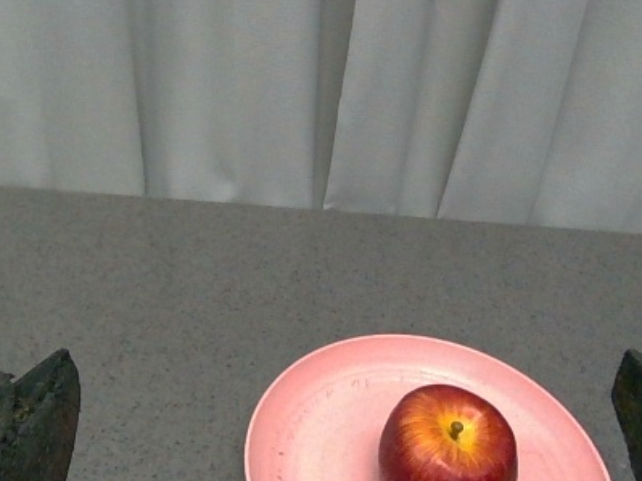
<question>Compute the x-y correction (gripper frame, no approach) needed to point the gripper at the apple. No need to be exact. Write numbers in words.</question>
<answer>eight centimetres right / twenty centimetres down</answer>
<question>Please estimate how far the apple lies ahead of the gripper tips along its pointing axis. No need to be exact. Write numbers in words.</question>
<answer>seventeen centimetres</answer>
